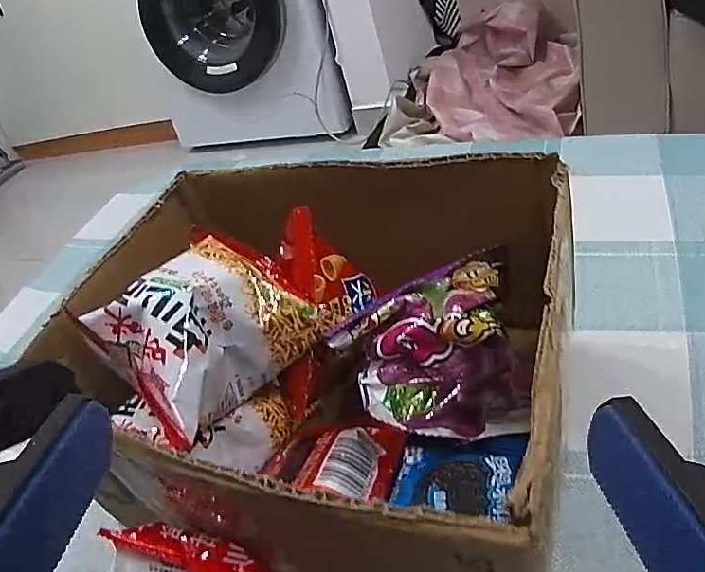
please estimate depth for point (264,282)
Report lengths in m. Roughly 0.231 m.
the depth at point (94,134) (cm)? It's 222.0 cm away.
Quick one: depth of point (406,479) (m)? The depth is 0.213 m.
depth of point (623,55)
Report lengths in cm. Roughly 105.3 cm.
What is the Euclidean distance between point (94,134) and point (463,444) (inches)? I'd say 94.3 in.
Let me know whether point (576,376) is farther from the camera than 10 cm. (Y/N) Y.
